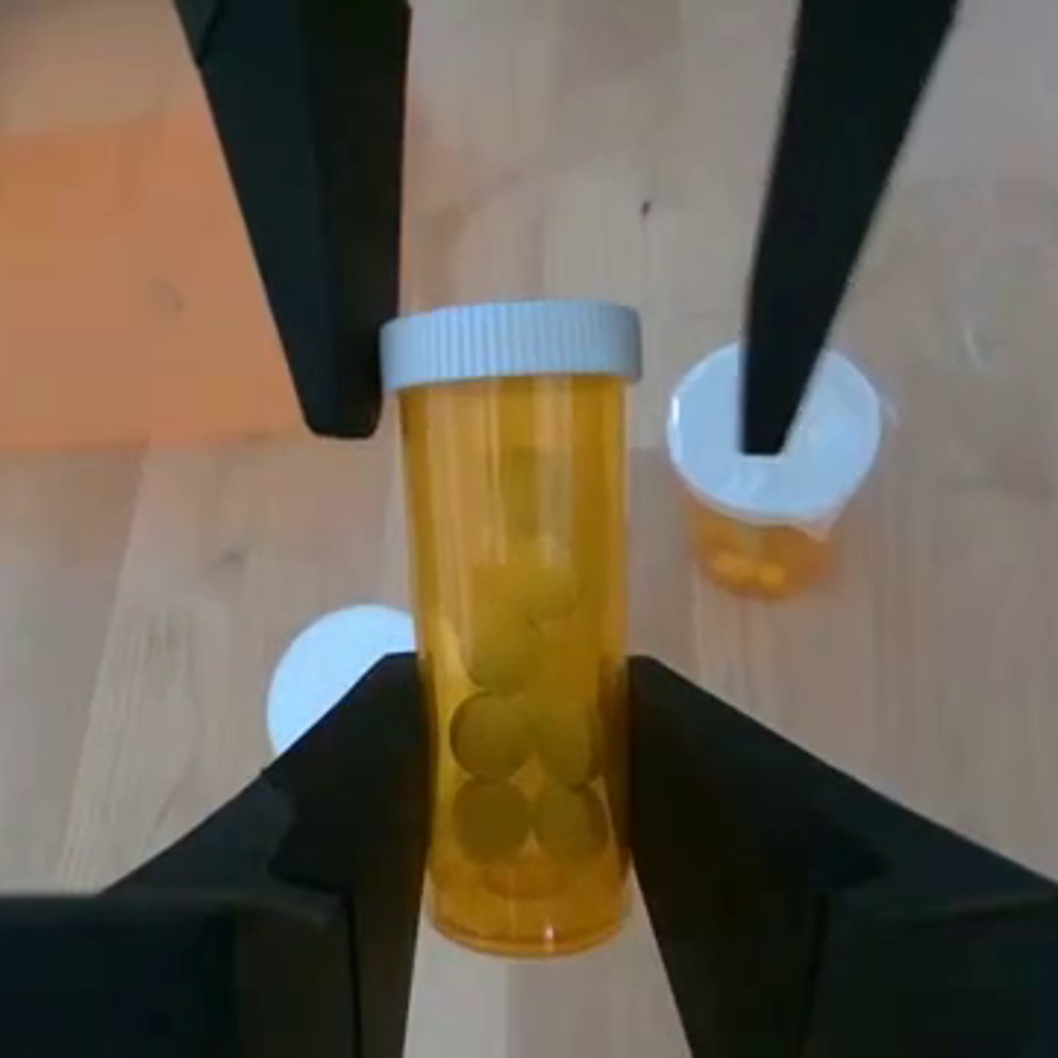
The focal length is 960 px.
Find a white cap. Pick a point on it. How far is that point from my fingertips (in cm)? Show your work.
Where the fingertips would meet: pixel (528, 704), depth ~ 11.0 cm
White cap: pixel (506, 339), depth ~ 8.5 cm
Ahead = object depth - fingertip depth = 8.5 - 11.0 = -2.5 cm
Right of the fingertips ~ -0.4 cm
Down from the fingertips ~ -3.7 cm
Straight-line distance = sqrt(ahead**2 + right**2 + down**2) = sqrt((-2.5)**2 + (-0.4)**2 + (-3.7)**2) = 4.5 cm
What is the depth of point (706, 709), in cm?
8.9
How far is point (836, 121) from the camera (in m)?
0.076
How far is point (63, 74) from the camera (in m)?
0.401
